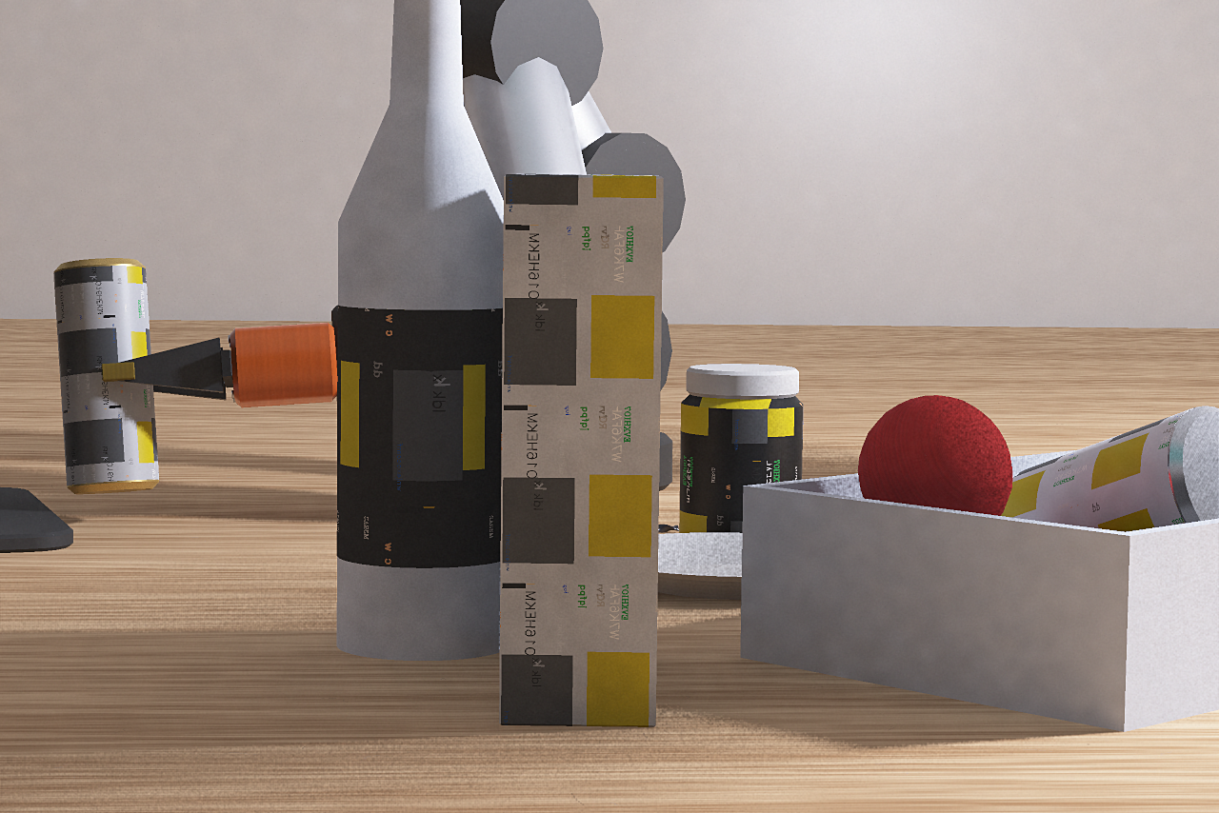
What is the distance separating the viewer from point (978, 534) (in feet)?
3.44

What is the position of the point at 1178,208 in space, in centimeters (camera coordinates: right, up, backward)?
(79.0, 27.6, -367.2)

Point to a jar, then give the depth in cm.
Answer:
(735, 440), 143.6 cm

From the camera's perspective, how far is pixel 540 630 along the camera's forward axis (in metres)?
1.00

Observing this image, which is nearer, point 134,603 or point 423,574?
point 423,574

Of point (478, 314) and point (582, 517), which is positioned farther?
point (478, 314)

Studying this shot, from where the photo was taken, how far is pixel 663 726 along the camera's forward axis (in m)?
1.00

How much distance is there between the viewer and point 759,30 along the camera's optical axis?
3607mm

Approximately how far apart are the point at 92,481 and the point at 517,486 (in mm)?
585

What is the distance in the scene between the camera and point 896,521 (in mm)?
1078

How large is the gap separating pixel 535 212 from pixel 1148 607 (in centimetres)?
27.7

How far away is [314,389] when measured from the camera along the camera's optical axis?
152.1 cm

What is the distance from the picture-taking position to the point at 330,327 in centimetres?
152.7

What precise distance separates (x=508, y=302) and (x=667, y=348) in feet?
1.91

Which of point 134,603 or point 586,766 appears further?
point 134,603

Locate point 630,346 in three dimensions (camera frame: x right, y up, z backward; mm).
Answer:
(8, 23, -987)

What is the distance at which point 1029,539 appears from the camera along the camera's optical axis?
1030 mm

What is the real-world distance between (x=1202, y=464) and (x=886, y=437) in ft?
0.48
